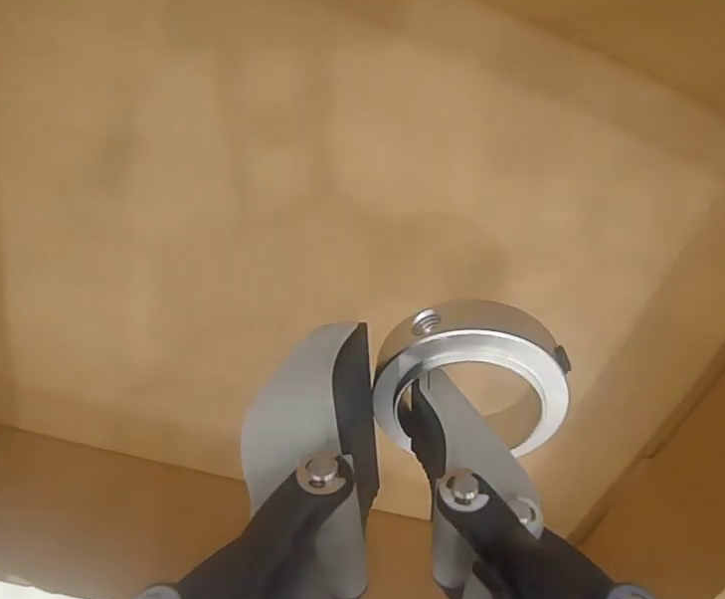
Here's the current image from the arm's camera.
The range from the camera to the spot at (547, 507) is 21.3 cm.
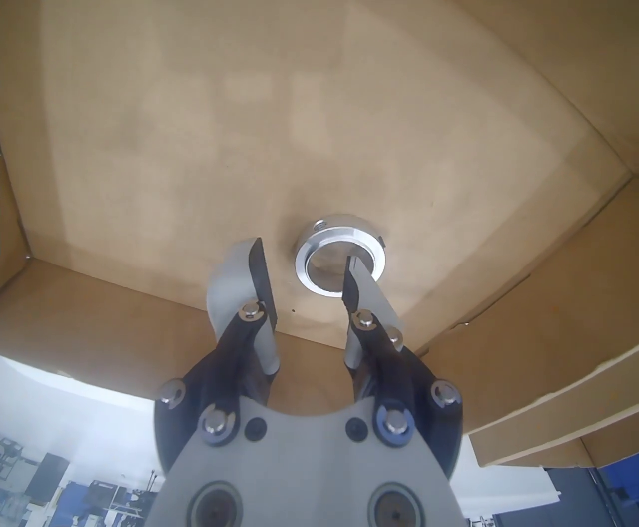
The range from the camera to the spot at (492, 151) is 10.5 cm.
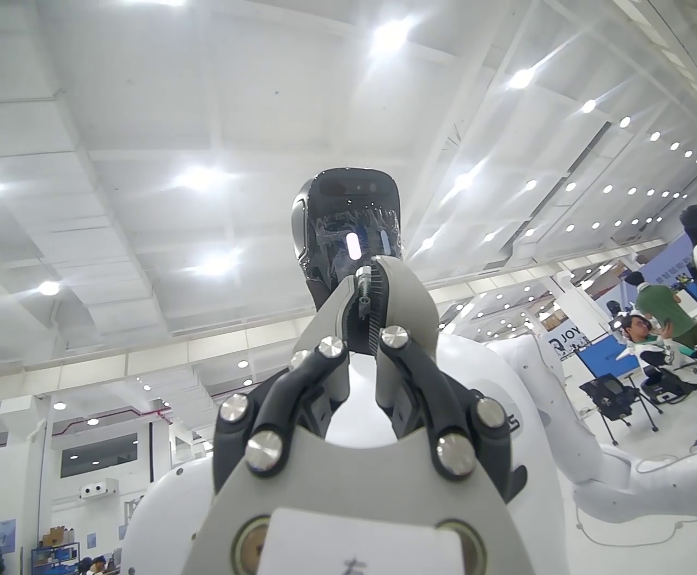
The range from the camera to the spot at (316, 385) is 7.8 cm.
